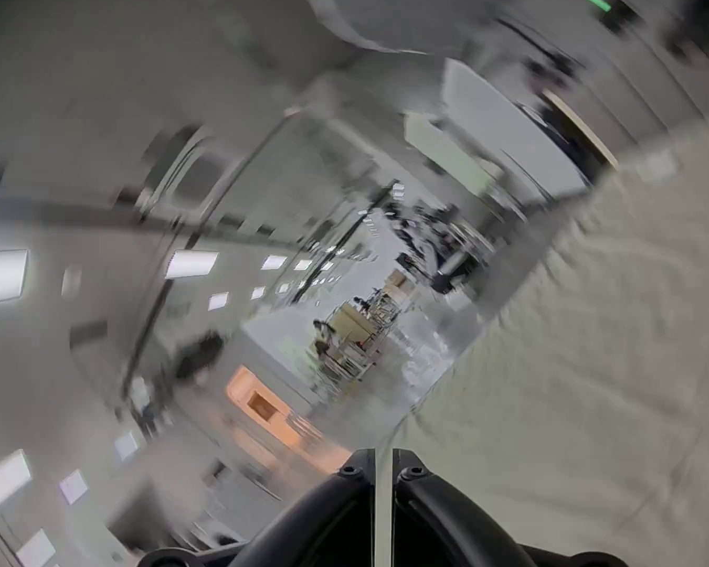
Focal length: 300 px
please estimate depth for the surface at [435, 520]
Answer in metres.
0.058

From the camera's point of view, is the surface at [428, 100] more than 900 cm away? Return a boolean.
False

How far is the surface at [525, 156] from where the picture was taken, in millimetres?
2695

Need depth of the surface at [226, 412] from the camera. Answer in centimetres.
702.0

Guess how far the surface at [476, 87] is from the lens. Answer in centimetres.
229.9

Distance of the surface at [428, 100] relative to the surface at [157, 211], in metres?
5.994

